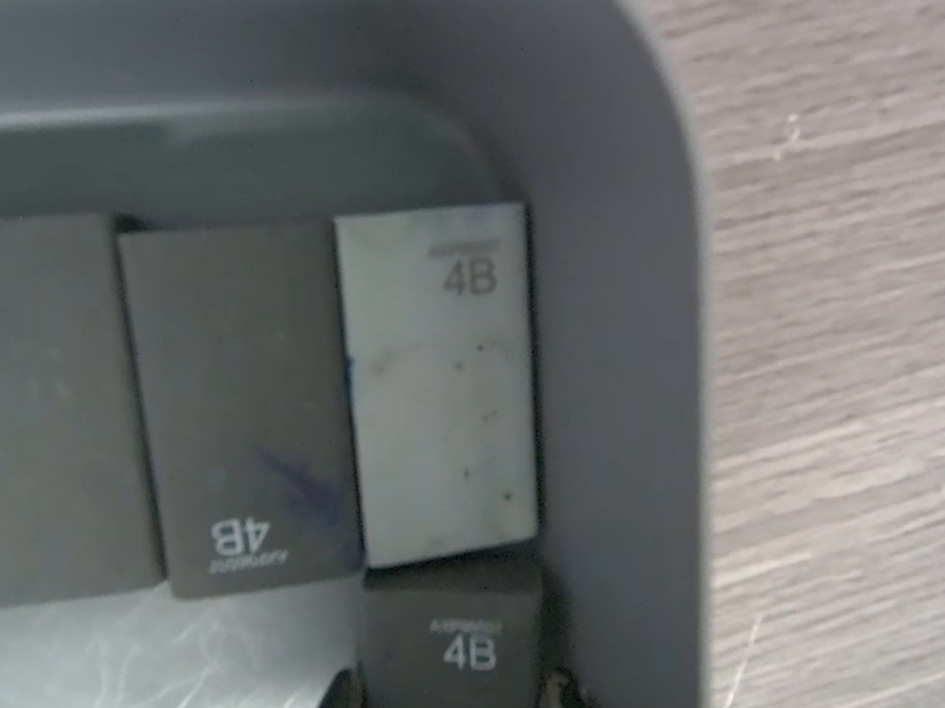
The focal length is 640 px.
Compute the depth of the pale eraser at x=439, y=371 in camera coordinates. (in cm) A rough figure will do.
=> About 9 cm.
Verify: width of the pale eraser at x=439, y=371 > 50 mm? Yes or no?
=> no
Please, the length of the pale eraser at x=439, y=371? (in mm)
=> 44 mm end to end.
